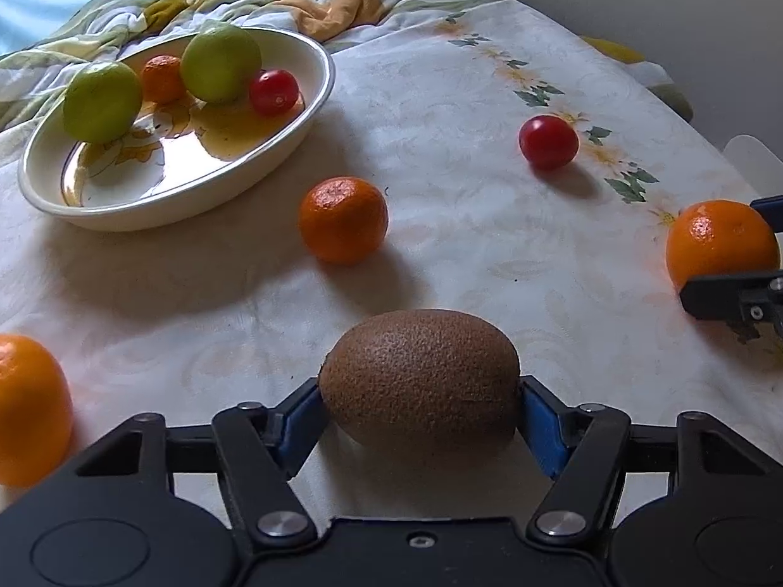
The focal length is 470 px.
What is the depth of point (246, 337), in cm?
17.1
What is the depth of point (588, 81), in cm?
30.5
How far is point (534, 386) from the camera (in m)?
0.124
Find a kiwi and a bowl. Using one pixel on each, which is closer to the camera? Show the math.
Kiwi: pixel (419, 377), depth ≈ 11.9 cm
Bowl: pixel (182, 209), depth ≈ 18.3 cm
Depths: 11.9 < 18.3
Closer: kiwi
